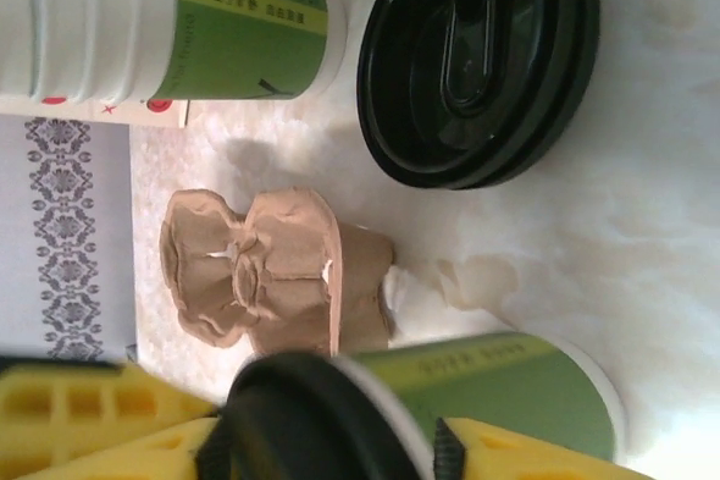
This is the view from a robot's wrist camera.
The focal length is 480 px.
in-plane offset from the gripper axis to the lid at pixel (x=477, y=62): Right: 0.051 m; up: 0.062 m.
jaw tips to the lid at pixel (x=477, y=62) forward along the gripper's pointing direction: 0.109 m.
